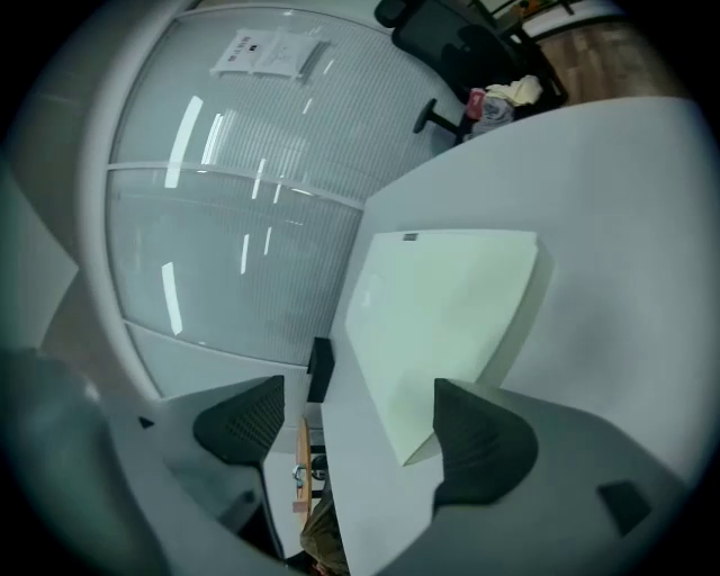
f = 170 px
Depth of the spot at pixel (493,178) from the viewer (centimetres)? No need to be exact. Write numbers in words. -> sixteen centimetres
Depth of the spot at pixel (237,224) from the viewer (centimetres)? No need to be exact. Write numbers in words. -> sixty-four centimetres
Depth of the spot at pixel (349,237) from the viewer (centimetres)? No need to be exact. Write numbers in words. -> seventy-nine centimetres
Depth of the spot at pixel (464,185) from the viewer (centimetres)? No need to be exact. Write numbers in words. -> twenty-one centimetres
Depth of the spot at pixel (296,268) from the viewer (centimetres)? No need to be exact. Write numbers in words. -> eighty centimetres
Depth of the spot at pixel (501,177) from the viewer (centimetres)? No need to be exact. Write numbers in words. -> fifteen centimetres
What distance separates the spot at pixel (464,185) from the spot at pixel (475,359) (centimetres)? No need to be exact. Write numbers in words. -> twenty-five centimetres
